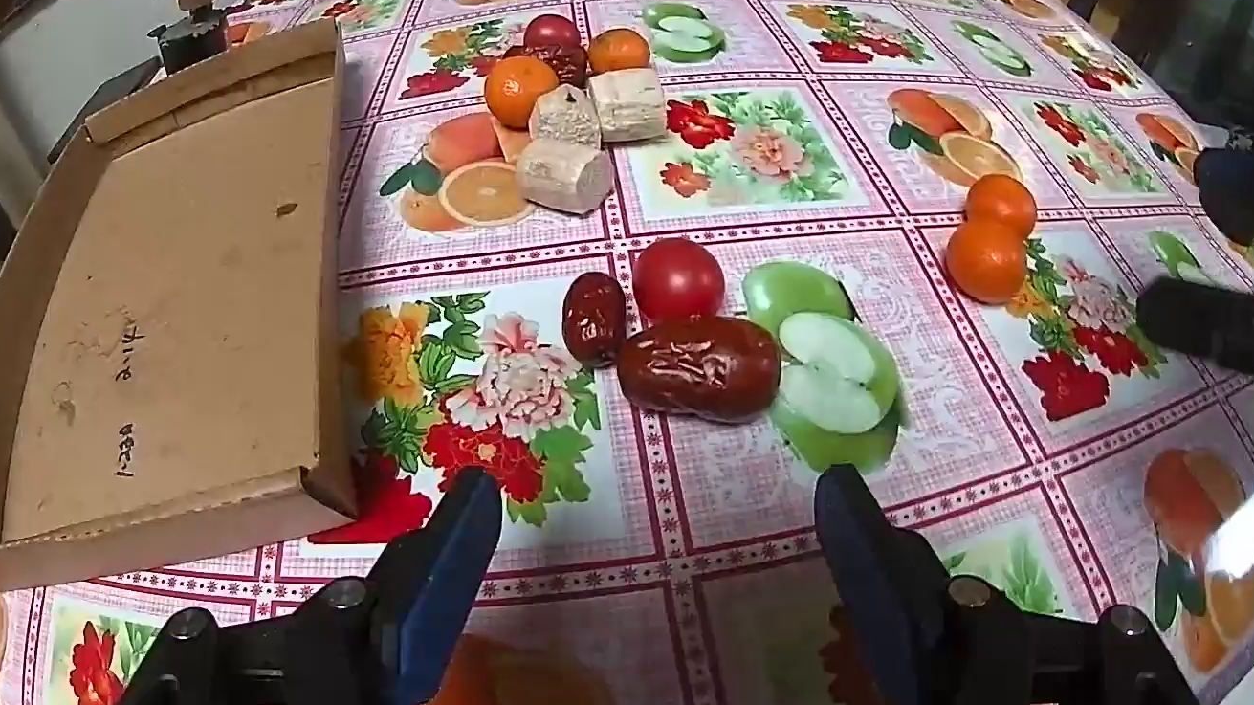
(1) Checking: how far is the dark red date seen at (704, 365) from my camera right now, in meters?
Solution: Around 0.164 m.
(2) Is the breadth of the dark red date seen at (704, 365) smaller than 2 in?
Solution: Yes.
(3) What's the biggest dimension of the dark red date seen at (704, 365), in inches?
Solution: Around 1.8 in.
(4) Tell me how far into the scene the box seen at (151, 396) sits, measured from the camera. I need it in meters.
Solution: Around 0.165 m.
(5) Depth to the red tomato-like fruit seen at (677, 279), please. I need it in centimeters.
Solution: Around 18.5 cm.
